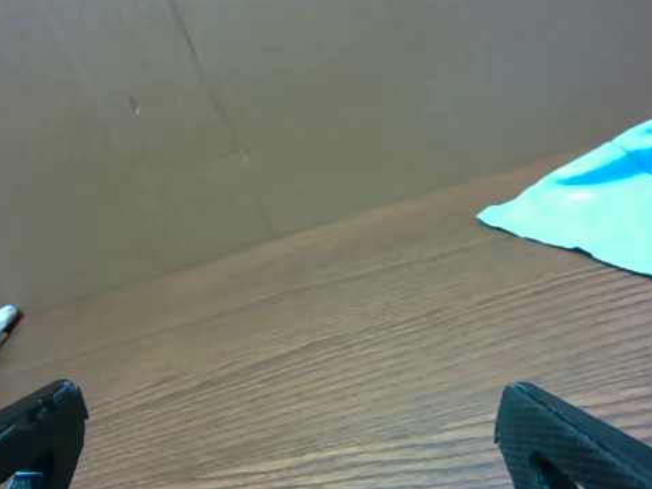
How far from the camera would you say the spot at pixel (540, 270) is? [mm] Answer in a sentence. Along the camera's viewing axis, the spot at pixel (540, 270) is 408 mm out.
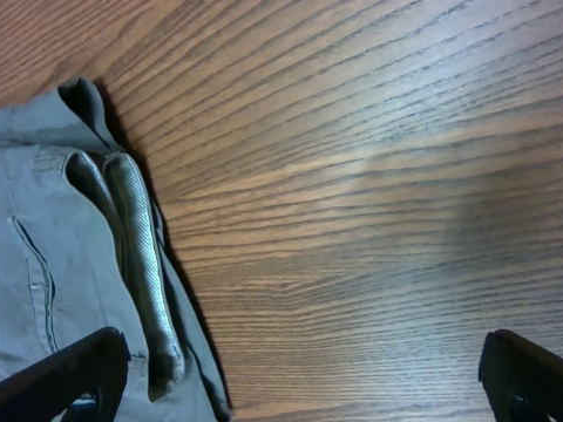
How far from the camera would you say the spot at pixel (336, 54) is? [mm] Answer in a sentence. Along the camera's viewing axis, the spot at pixel (336, 54) is 203 mm out.
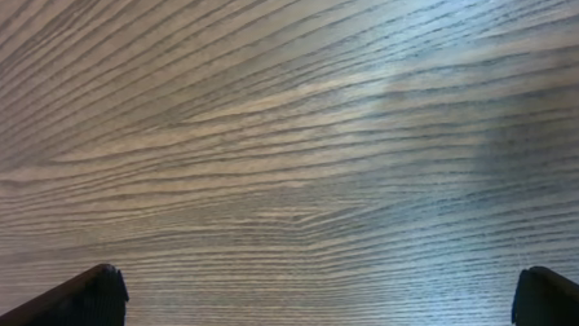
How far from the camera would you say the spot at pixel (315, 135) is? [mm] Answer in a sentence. Along the camera's viewing axis, the spot at pixel (315, 135) is 234 mm out.
